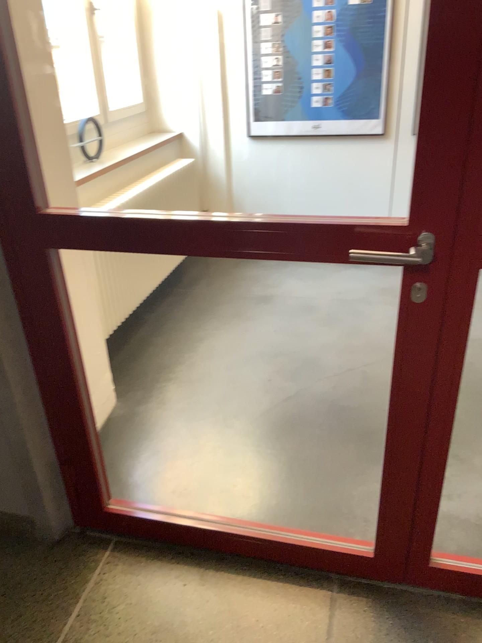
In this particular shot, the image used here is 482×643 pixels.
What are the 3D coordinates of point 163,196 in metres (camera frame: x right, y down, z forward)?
(-0.50, -0.78, 3.38)

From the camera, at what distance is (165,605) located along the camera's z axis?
1.57 m

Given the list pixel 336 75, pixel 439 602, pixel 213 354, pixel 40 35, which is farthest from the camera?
pixel 336 75

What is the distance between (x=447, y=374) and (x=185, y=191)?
2.76 meters

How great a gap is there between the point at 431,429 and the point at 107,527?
112 centimetres

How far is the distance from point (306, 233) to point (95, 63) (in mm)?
3080

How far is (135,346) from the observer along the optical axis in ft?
9.64

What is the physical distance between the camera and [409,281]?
1.17 meters

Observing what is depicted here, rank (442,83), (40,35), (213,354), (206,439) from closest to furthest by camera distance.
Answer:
(442,83) → (40,35) → (206,439) → (213,354)

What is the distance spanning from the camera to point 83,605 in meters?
1.58

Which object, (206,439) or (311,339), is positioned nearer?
(206,439)

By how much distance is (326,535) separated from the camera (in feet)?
5.52

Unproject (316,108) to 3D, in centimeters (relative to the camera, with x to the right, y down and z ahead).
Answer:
(49, -139, 354)

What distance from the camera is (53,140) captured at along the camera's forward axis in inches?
72.6

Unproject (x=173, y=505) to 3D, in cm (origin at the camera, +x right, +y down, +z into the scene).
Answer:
(-24, 64, 187)

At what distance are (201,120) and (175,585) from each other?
3.08 metres

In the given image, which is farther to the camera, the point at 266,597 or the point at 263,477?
the point at 263,477

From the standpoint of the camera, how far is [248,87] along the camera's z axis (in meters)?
3.58

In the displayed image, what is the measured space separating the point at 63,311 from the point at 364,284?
243cm

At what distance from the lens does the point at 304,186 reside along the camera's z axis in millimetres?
3832

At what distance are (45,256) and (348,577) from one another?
1279 mm

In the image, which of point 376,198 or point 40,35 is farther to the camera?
point 376,198

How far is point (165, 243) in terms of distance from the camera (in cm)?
127
